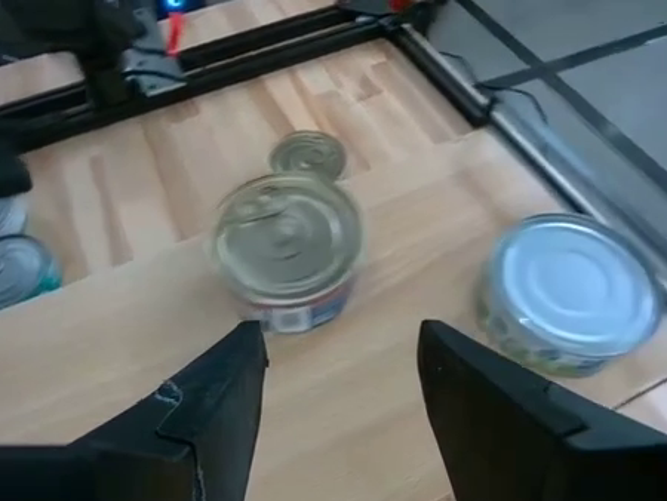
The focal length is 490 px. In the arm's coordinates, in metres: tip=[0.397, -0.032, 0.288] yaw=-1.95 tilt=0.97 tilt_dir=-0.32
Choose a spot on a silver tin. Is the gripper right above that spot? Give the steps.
Silver tin: pixel (9, 271)
Spot straight below the gripper: (351, 479)
Error right in the image ≈ -0.305 m
Error up in the image ≈ 0.198 m
Image right, in the arm's axes = (cos(yaw), sin(yaw)) = (cos(-1.95), sin(-1.95)) = (-0.370, -0.929)
Image up, in the arm's axes = (-sin(yaw), cos(yaw)) = (0.929, -0.370)
Move = error right × image right + error up × image up = -0.305 × (-0.370, -0.929) + 0.198 × (0.929, -0.370) = (0.297, 0.210) m
Goal = tip + move = (0.397, -0.032) + (0.297, 0.210) = (0.694, 0.178) m
Length of the move = √(0.297² + 0.210²) = 0.364 m
Lined up (within 0.02 m)? 0.364 ≥ 0.02, so no
